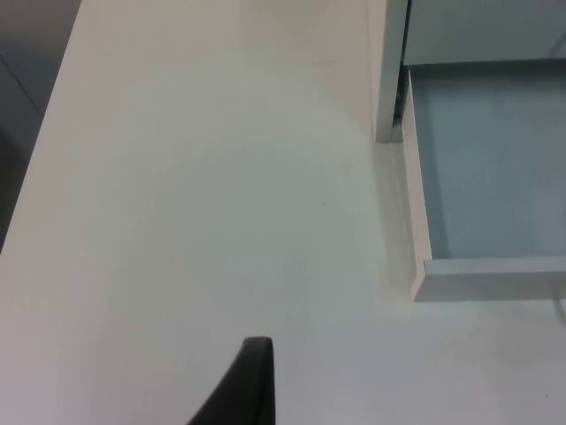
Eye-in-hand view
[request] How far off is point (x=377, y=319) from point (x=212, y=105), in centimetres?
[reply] 29.0 cm
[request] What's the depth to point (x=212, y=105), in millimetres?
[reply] 581 mm
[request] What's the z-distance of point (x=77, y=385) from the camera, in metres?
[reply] 0.435 m
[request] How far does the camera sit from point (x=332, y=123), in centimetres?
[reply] 55.3 cm
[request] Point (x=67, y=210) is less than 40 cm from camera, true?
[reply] No
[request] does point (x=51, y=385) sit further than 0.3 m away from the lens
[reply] Yes
